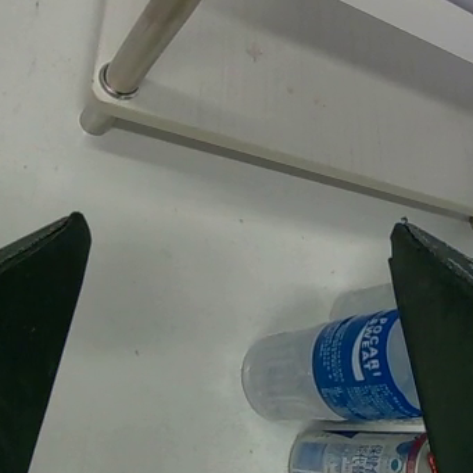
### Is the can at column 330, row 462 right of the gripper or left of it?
Right.

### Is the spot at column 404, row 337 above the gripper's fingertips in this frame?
No.

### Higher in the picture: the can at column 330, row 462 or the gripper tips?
The gripper tips.

